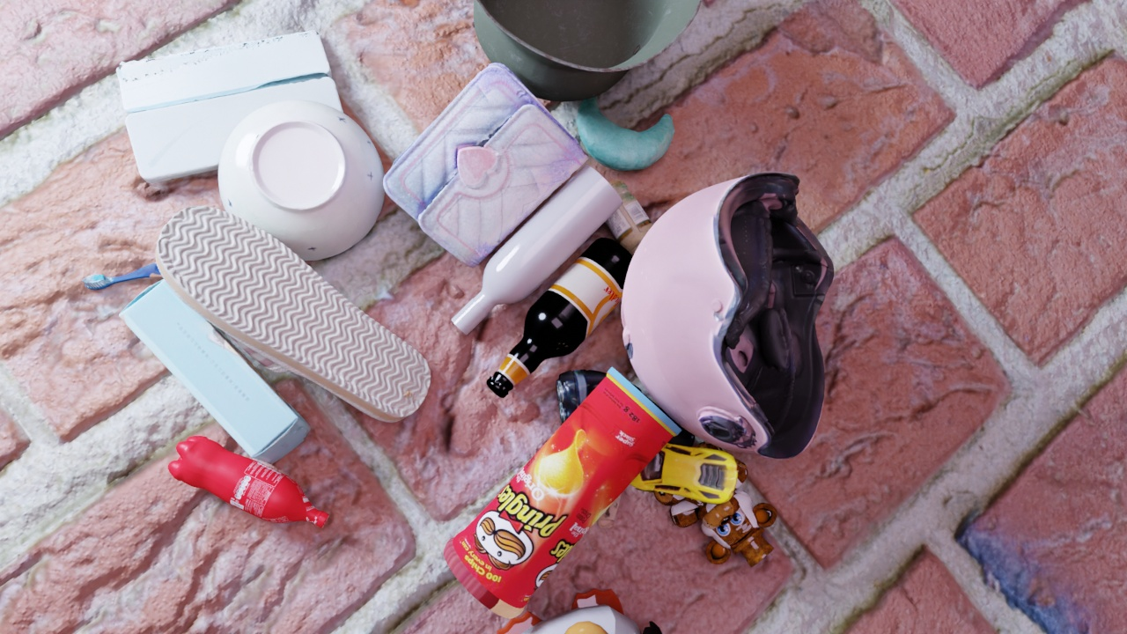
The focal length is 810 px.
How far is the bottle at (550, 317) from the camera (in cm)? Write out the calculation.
Endpoints: (626, 249), (491, 390)
Real size: about 18.6 cm
Size in pixels = sqrt((626 - 491)^2 + (390 - 249)^2) = 195 px
Depth = focal length * real size / size in pixels = 810 * 18.6 / 195 = 77.3 cm
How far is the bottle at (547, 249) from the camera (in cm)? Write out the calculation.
Endpoints: (607, 180), (458, 329)
Real size: about 20.1 cm
Size in pixels = sqrt((607 - 458)^2 + (329 - 180)^2) = 211 px
Depth = focal length * real size / size in pixels = 810 * 20.1 / 211 = 77.2 cm
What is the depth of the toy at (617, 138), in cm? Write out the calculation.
Endpoints: (575, 120), (671, 141)
Real size: about 10.3 cm
Size in pixels = sqrt((671 - 575)^2 + (141 - 120)^2) = 98 px
Depth = focal length * real size / size in pixels = 810 * 10.3 / 98 = 85.1 cm
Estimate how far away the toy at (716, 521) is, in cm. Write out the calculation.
Endpoints: (666, 446), (767, 555)
Real size: about 13.6 cm
Size in pixels = sqrt((767 - 666)^2 + (555 - 446)^2) = 149 px
Depth = focal length * real size / size in pixels = 810 * 13.6 / 149 = 73.9 cm
